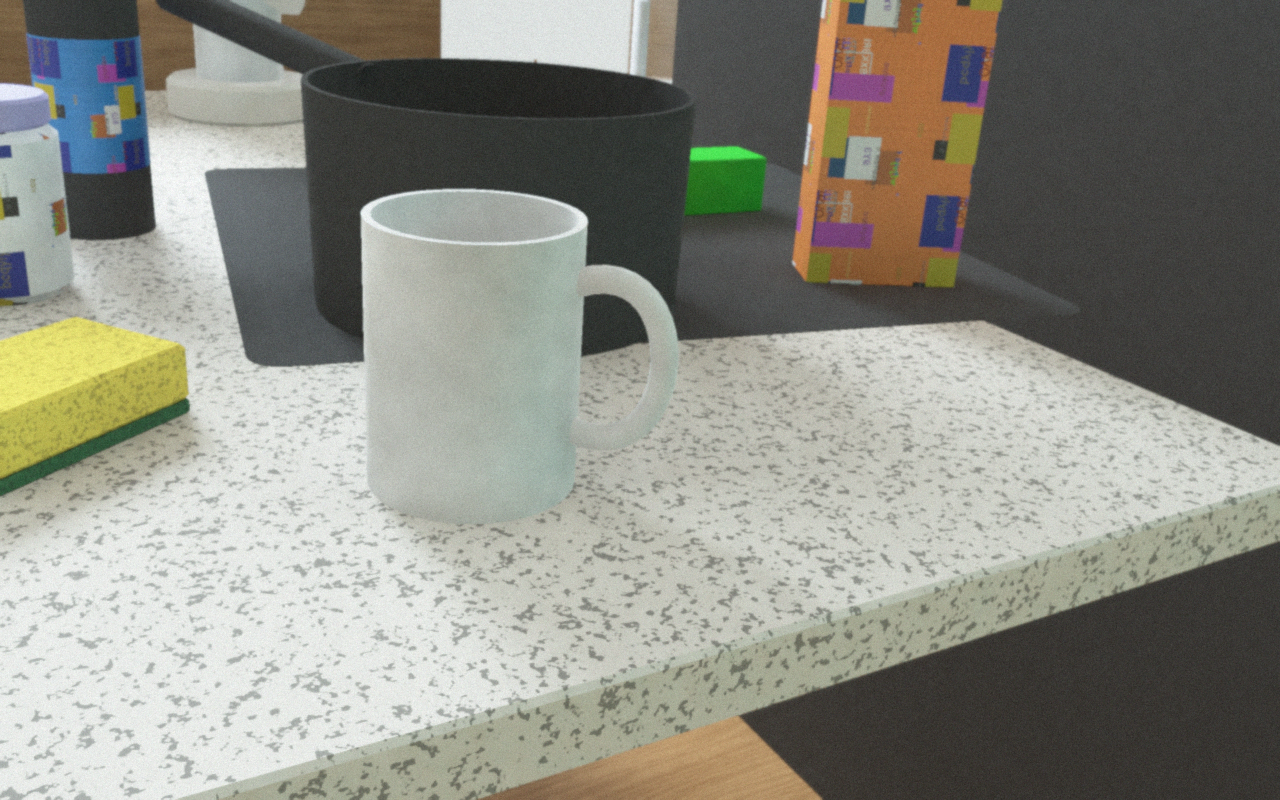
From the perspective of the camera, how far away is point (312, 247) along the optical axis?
626 mm

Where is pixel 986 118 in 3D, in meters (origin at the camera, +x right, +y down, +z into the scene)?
(0.312, -0.253, 1.098)

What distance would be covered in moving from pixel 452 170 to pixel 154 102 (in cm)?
74.1

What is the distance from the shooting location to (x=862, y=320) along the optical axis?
0.677 metres

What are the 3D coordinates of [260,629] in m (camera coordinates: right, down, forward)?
(-0.113, 0.068, 0.363)

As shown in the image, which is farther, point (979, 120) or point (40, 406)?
point (979, 120)

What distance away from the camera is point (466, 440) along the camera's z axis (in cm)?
41.9

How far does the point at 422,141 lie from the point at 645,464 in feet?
0.591

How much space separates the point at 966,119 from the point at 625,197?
0.247 meters

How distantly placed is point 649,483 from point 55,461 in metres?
0.219

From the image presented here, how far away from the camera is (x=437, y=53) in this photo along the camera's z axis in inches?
53.13

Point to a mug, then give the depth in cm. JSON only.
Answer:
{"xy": [488, 353], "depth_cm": 40.8}

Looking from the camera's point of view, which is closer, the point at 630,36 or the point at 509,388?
the point at 509,388

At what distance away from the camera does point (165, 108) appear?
1132mm

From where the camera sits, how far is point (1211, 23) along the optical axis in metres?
0.899

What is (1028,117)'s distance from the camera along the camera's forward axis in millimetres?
1057

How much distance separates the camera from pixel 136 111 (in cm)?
71.7

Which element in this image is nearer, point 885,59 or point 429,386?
point 429,386
